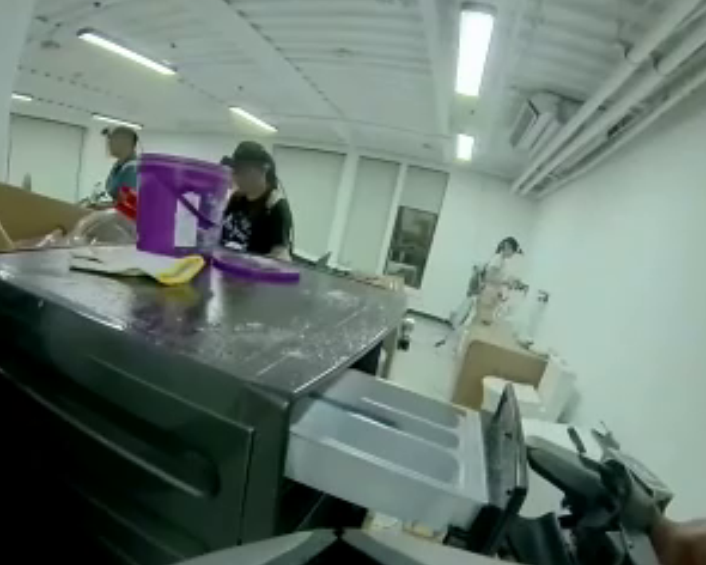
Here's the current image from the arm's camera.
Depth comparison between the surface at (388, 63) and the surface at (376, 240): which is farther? surface at (376, 240)
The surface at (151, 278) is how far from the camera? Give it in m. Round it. 0.4
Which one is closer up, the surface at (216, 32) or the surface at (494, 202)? surface at (216, 32)
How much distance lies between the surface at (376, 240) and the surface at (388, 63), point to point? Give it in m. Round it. 2.2
